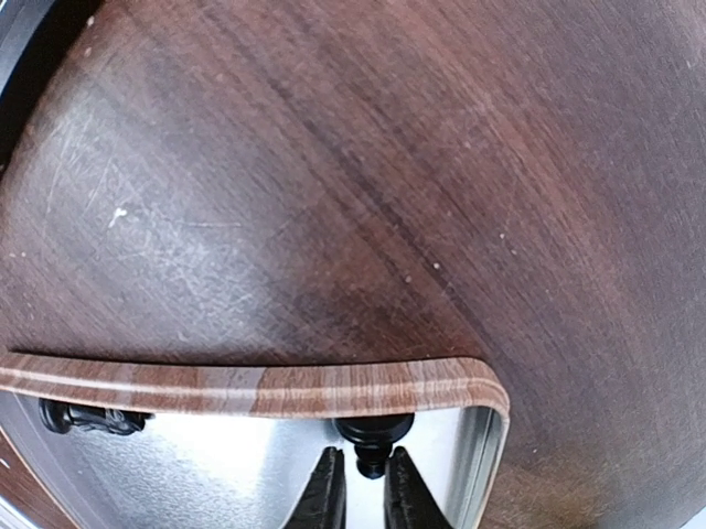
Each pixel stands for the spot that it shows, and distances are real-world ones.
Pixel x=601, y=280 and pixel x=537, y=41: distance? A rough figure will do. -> 62 millimetres
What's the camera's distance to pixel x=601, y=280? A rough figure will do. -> 85 millimetres
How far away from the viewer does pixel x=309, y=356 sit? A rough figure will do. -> 90 millimetres
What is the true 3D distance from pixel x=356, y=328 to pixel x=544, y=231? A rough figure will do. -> 50 millimetres
